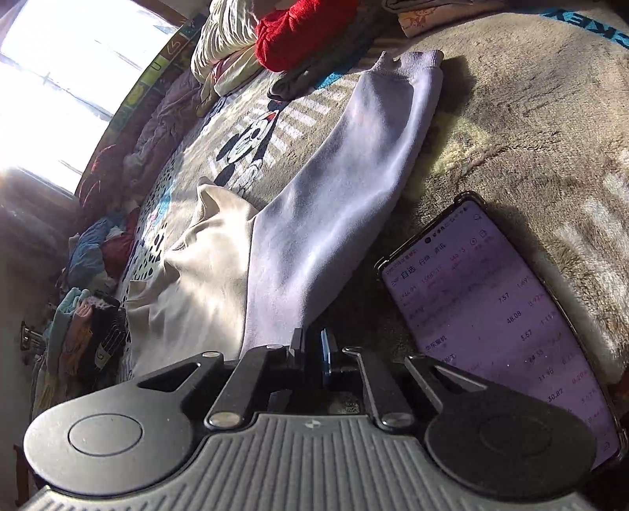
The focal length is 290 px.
which of the spot at pixel (255, 82) and the spot at pixel (430, 152) does the camera see from farther away
spot at pixel (255, 82)
Does the camera see the spot at pixel (188, 259) from a shorter distance than the spot at pixel (413, 287)? (Y/N)
N
how far away is the spot at pixel (291, 142) from the camera in this shot
Measure in cm.
34.6
Depth to the spot at pixel (147, 317), please. Measure in cm.
42.4
